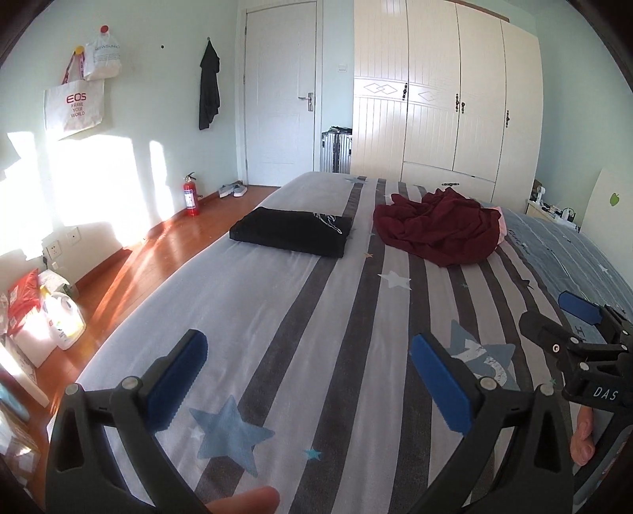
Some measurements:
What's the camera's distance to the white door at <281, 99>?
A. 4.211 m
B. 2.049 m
B
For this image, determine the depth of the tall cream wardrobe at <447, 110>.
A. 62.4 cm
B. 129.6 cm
B
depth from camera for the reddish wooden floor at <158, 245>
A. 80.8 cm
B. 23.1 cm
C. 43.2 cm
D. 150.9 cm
D
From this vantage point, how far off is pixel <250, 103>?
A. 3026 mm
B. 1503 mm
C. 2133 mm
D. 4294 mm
C
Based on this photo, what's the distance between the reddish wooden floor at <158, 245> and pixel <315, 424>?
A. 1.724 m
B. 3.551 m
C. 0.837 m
A
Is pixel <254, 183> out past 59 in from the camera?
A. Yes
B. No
A
